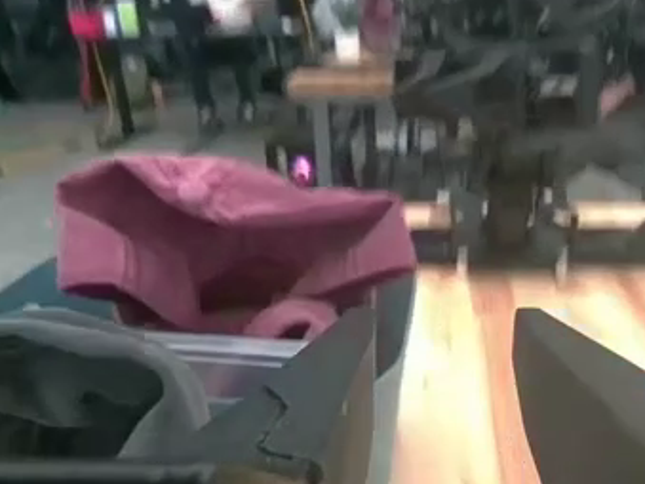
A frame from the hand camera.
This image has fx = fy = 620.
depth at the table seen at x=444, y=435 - 43.3 cm
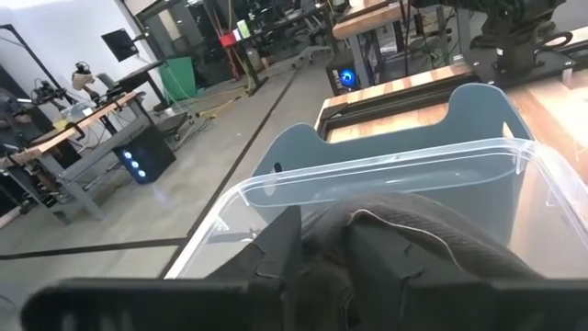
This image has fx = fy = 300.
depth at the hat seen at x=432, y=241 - 8.8 cm
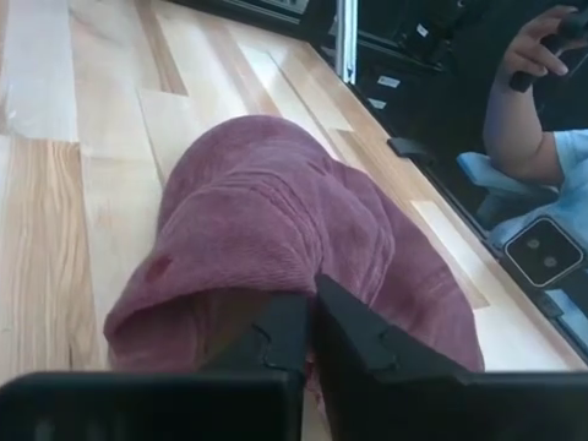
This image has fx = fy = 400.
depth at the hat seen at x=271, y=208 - 10.8 cm
